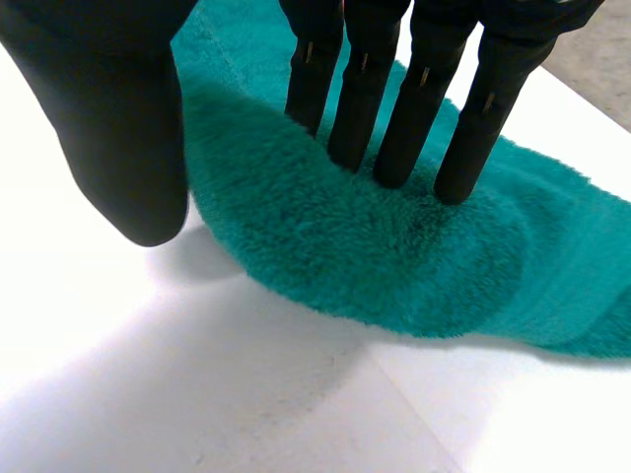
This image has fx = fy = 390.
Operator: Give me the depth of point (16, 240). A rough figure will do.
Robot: Around 12 centimeters.
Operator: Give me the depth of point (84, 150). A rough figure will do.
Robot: Around 7 centimeters.
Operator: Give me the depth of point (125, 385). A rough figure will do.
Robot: Around 11 centimeters.
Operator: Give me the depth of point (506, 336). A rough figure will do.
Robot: Around 17 centimeters.
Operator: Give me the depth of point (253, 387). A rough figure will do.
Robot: Around 12 centimeters.
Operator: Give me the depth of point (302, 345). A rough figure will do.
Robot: Around 13 centimeters.
